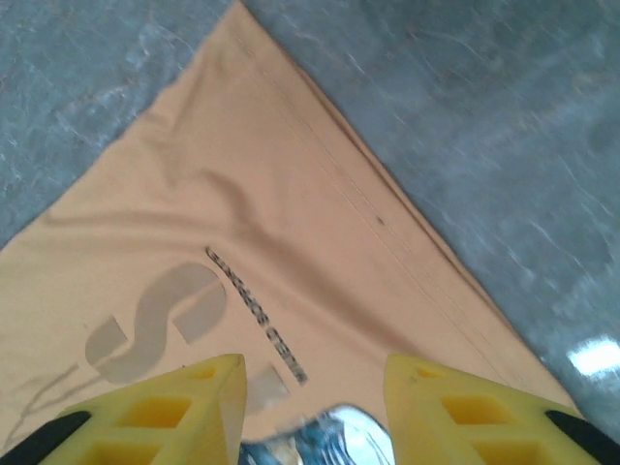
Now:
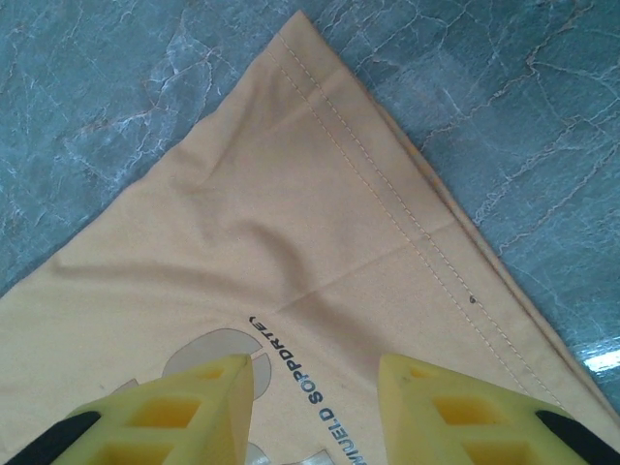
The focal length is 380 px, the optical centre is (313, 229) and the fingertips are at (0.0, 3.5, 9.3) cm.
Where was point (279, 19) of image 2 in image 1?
[223, 7]
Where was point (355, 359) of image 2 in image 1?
[293, 281]
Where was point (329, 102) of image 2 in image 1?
[263, 69]
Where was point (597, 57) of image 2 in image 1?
[456, 24]
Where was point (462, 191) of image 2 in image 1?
[367, 132]
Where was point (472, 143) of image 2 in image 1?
[372, 94]
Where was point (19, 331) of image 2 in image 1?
[15, 281]
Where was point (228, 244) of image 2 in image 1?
[188, 189]
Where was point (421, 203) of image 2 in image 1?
[337, 146]
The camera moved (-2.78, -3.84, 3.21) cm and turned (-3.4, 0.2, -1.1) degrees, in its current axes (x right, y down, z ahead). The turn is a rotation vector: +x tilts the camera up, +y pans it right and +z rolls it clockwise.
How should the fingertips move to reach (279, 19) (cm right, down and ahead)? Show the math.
In image 1: (223, 7)
Lens distortion: small
Corrected for the turn = (223, 7) rotated by (3.4, -0.2, 1.1) degrees = (223, -26)
Disparity in x = 223 - 279 = -56 px
Pixels from centre = 223 - 313 = -90 px
Depth = (focal length × move right - pixels from centre × move ahead) / disparity = (380 × (-2.78) - (-90) × 3.21) / (-56) = (-1056.4 - (-288.9)) / (-56) = -767.5 / (-56) = 13.7 cm
Right of the camera = (x - centre x) × depth / focal length = (279 - 313) × 13.7 / 380 = -1.2 cm
Down from the camera = (y - centre y) × depth / focal length = (19 - 229) × 13.7 / 380 = -7.6 cm
Offset = (right, down, depth) - fingertips = (-1.2, -7.6, 13.7) - (0.0, 3.5, 9.3) = (-1.2, -11.1, 4.4) cm
Between the fingers? no
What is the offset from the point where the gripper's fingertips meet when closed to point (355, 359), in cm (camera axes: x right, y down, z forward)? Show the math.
In image 1: (293, 281)
Lens distortion: small
Corrected for the turn = (293, 281) rotated by (3.4, -0.2, 1.1) degrees = (291, 258)
Disparity in y = 258 - 359 = -101 px
Pixels from centre = 258 - 229 = 29 px
Depth = (focal length × move down - pixels from centre × move ahead) / disparity = (380 × (-3.84) - 29 × 3.21) / (-101) = (-1459.2 - 93.09) / (-101) = -1552.29 / (-101) = 15.4 cm
Right of the camera = (x - centre x) × depth / focal length = (355 - 313) × 15.4 / 380 = 1.7 cm
Down from the camera = (y - centre y) × depth / focal length = (359 - 229) × 15.4 / 380 = 5.3 cm
Offset = (right, down, depth) - fingertips = (1.7, 5.3, 15.4) - (0.0, 3.5, 9.3) = (1.7, 1.8, 6.1) cm
Between the fingers? no
